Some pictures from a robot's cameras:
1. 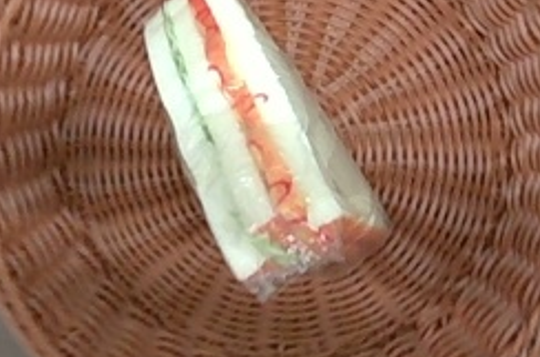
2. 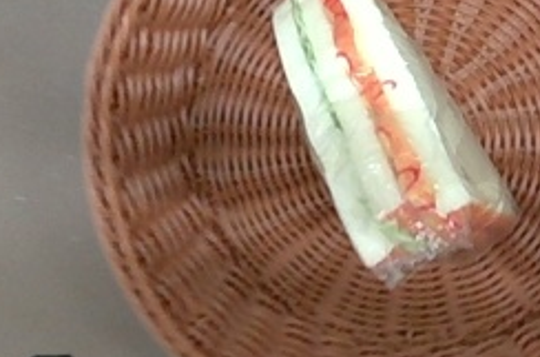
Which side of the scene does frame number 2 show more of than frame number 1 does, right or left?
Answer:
Left
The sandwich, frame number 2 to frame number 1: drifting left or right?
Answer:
Left
